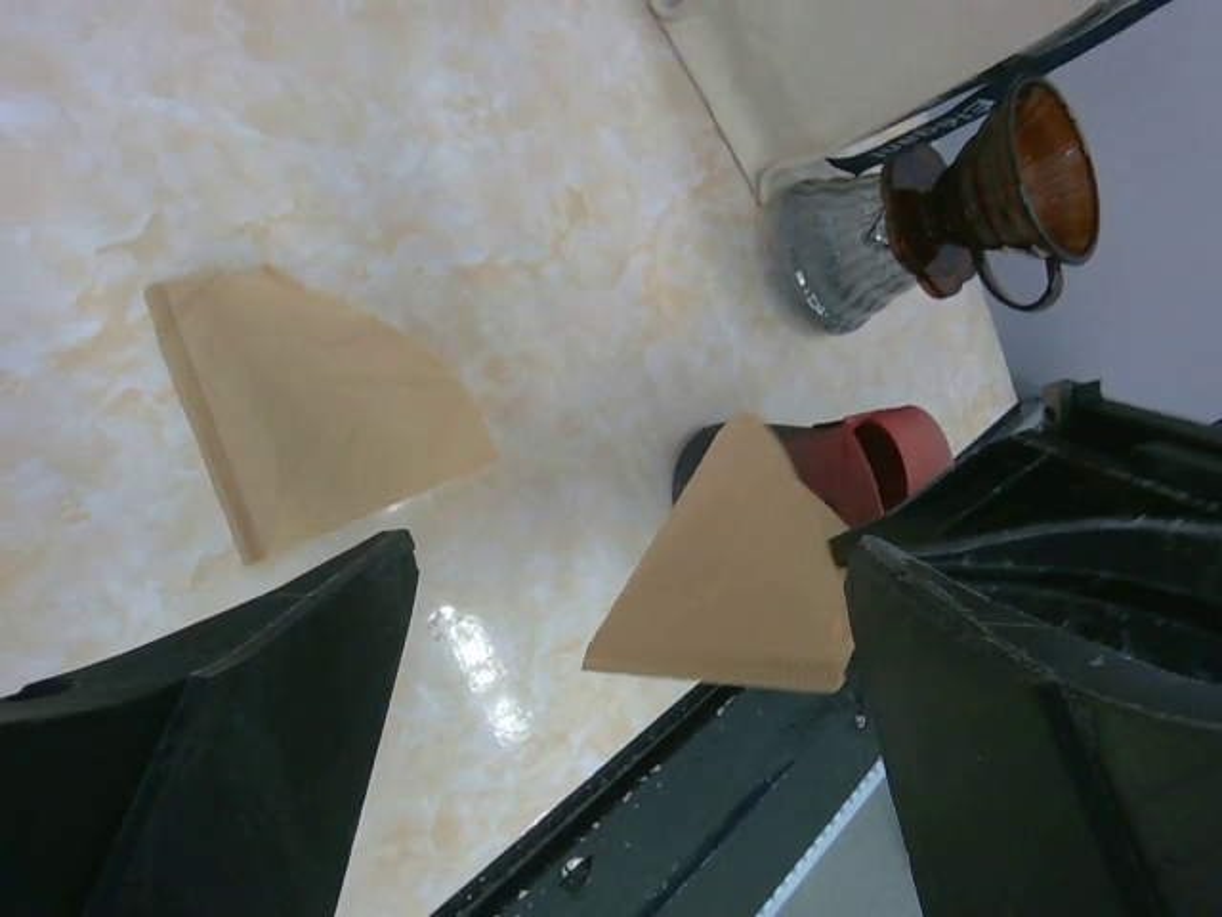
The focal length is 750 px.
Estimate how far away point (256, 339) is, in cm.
29.5
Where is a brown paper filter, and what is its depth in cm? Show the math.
Pixel: (325, 415)
Edges: (279, 274), (371, 511)
Size in pixels = √((371 − 279)² + (511 − 274)²) = 254 px
Physical size ≈ 10.3 cm
Distance = focal length × physical size / size in pixels = 750 × 10.3 / 254 = 30.4 cm
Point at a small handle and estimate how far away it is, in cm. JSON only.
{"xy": [1054, 287], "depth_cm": 39.5}
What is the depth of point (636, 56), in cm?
45.6
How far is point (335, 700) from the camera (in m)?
0.11
